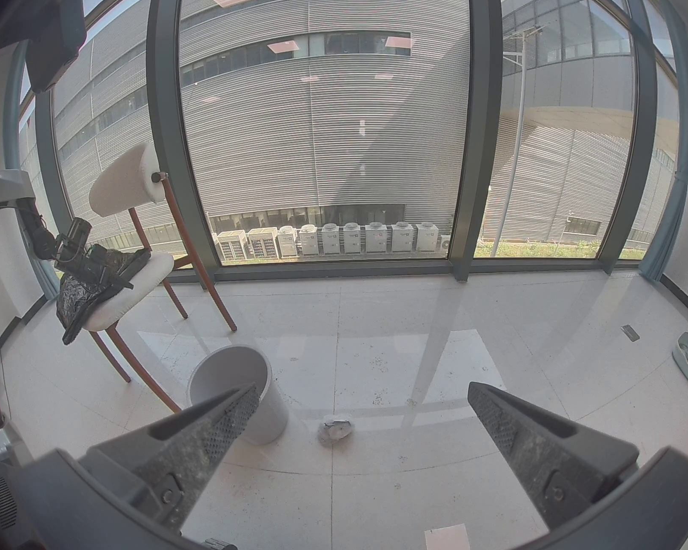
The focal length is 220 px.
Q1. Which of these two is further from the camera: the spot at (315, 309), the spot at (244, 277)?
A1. The spot at (244, 277).

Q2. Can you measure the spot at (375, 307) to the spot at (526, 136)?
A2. Approx. 48.5 inches.

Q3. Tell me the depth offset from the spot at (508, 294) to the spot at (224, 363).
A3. Approx. -16.0 inches.

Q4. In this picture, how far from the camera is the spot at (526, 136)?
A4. Approx. 32.4 inches.

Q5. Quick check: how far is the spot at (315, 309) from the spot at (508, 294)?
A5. Approx. 39.3 inches.

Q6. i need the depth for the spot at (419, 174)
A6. Approx. 38.9 inches.

